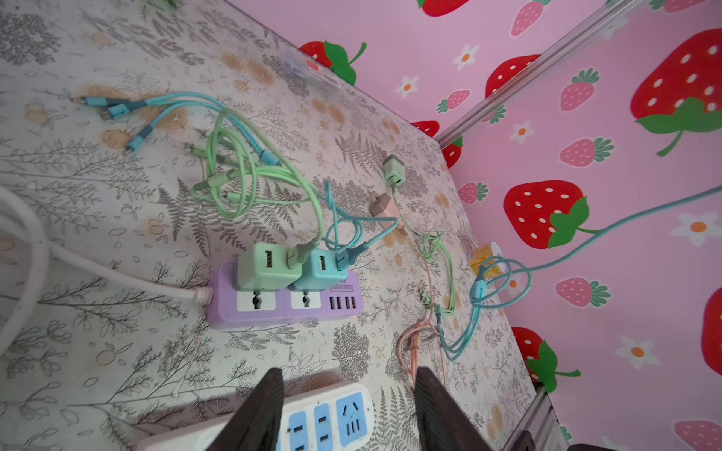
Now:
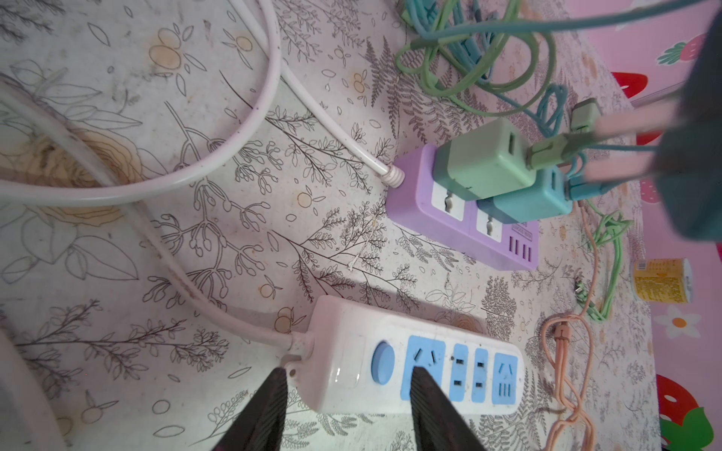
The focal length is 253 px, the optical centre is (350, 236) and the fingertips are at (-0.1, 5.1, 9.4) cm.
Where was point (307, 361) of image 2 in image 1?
out of view
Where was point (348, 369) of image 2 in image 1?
out of view
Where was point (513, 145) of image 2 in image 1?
[271, 258]
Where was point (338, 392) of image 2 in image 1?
out of view
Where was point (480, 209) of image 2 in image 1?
[292, 291]
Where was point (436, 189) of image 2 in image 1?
[240, 296]
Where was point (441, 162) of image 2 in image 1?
[236, 276]
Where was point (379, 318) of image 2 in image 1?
[193, 441]
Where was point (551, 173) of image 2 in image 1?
[319, 257]
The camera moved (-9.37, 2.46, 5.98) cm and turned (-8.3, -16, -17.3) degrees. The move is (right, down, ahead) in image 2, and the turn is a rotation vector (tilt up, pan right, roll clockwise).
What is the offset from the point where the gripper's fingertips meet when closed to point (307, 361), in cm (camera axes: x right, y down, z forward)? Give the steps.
Match in image 1: out of view, so can't triangulate
Depth by eye ≈ 13.2 cm
Right of the camera ≈ -2.2 cm
Down from the camera ≈ 6.1 cm
Offset = (right, down, depth) - fingertips = (-2.2, 6.1, 13.2) - (-0.1, 5.1, 9.4) = (-2.1, 1.0, 3.8) cm
If I closed now, would that point be between the fingertips? no
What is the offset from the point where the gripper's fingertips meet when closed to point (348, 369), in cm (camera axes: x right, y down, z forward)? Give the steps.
Match in image 1: out of view, so can't triangulate
Depth by eye ≈ 12.9 cm
Right of the camera ≈ -0.1 cm
Down from the camera ≈ 6.3 cm
Offset = (right, down, depth) - fingertips = (-0.1, 6.3, 12.9) - (-0.1, 5.1, 9.4) = (0.0, 1.2, 3.5) cm
If I closed now, would that point be between the fingertips? no
